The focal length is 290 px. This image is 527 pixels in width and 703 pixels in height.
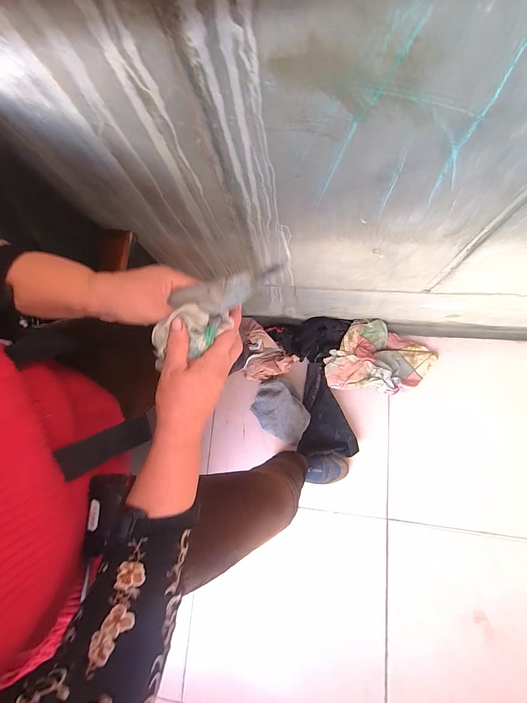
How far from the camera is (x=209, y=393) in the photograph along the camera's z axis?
0.956ft

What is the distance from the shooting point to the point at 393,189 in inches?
16.42

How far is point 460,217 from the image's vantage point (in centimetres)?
45.5

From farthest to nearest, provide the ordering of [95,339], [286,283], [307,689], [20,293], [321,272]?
[307,689] > [286,283] > [321,272] > [95,339] > [20,293]

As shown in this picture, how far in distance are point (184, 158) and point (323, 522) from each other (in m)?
1.111

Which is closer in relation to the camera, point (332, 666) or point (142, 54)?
point (142, 54)

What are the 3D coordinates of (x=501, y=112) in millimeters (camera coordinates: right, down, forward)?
(253, -254, 303)

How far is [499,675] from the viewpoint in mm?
904

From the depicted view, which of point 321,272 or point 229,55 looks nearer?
point 229,55

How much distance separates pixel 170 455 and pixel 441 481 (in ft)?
3.499

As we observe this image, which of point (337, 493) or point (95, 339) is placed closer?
point (95, 339)

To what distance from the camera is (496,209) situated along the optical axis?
0.431 m

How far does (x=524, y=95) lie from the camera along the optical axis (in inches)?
11.22

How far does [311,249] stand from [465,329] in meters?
0.736

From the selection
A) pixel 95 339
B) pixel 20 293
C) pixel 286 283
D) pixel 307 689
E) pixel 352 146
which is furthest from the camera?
pixel 307 689

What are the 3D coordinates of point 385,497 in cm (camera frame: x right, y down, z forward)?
(41.3, 49.6, 97.0)

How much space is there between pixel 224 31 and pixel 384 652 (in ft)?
4.991

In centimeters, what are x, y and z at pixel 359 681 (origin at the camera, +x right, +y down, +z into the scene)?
(31.6, 107.9, 93.5)

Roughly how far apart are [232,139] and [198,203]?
149 mm

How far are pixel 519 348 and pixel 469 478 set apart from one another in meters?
0.468

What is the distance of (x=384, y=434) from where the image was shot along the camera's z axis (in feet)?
3.295

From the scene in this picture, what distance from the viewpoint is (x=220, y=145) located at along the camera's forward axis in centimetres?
37.4

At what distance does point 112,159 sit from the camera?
0.411m
